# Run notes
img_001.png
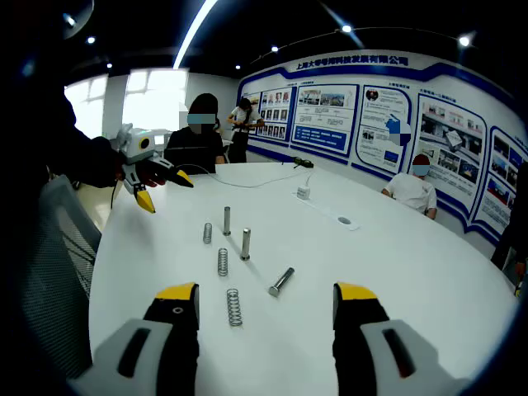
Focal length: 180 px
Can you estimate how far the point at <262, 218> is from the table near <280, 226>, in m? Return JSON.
{"result_m": 0.055}
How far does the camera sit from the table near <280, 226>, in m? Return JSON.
{"result_m": 0.394}
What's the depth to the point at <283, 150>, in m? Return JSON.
{"result_m": 3.232}
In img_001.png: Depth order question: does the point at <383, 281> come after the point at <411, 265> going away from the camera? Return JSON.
{"result": false}
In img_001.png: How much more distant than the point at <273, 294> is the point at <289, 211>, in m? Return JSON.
{"result_m": 0.256}
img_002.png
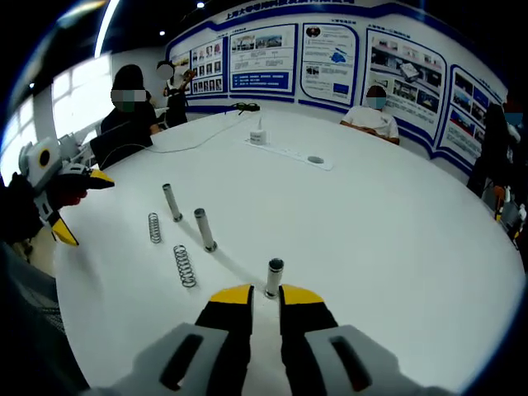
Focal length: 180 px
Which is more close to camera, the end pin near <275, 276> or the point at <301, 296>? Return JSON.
{"result": "point at <301, 296>"}
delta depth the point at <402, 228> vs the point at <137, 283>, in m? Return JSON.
{"result_m": 0.084}
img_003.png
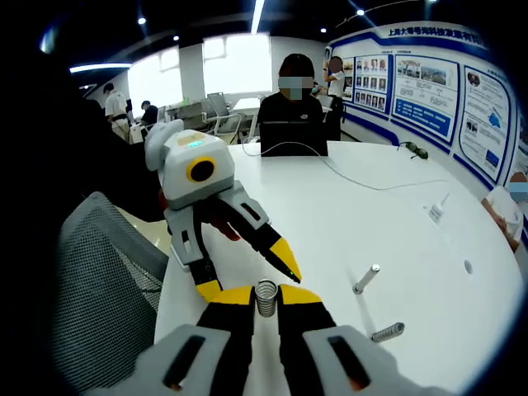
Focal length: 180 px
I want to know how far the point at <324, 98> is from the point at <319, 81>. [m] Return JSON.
{"result_m": 2.360}
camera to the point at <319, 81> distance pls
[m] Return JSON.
{"result_m": 3.572}
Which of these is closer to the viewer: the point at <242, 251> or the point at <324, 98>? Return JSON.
{"result": "point at <242, 251>"}
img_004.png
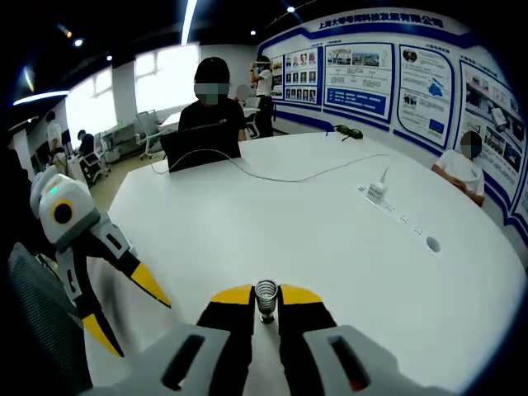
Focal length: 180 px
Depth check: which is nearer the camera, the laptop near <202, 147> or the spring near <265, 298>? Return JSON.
{"result": "spring"}
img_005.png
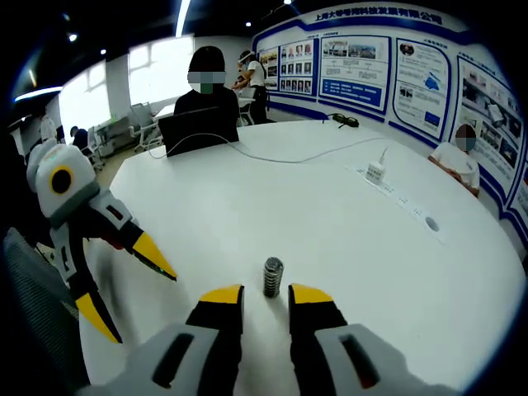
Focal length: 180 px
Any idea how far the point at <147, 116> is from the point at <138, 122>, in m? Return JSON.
{"result_m": 0.384}
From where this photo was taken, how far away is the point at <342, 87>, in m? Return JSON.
{"result_m": 1.867}
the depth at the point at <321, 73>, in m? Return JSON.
{"result_m": 2.045}
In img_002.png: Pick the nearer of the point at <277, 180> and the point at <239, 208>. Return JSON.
{"result": "point at <239, 208>"}
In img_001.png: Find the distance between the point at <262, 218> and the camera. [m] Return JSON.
{"result_m": 0.424}
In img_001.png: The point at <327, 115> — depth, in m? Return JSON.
{"result_m": 2.236}
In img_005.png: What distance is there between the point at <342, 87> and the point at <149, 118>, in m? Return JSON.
{"result_m": 2.707}
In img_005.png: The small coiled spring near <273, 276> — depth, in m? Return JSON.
{"result_m": 0.127}
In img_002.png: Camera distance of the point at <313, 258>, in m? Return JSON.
{"result_m": 0.193}
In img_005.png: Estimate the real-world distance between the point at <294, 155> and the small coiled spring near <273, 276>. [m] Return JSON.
{"result_m": 0.355}
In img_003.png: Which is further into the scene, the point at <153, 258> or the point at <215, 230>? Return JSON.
{"result": "point at <215, 230>"}
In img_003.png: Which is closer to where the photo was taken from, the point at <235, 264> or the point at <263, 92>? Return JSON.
{"result": "point at <235, 264>"}
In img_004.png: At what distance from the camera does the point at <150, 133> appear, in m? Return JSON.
{"result_m": 1.621}
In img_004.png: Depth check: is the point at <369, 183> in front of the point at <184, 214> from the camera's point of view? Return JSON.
{"result": false}
